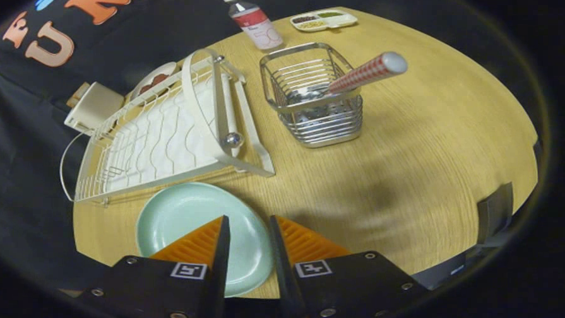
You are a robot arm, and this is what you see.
From where this photo was taken, how far away is the pale green plate? Use centimetres. Roughly is fine. 23
Can you tell how far the spot at pixel x=86, y=222 is from the camera? Use centimetres. Roughly is fine. 35
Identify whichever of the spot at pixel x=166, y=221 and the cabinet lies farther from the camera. no cabinet in this image
farther from camera: the red label than the spot at pixel x=202, y=191? Return a boolean. true
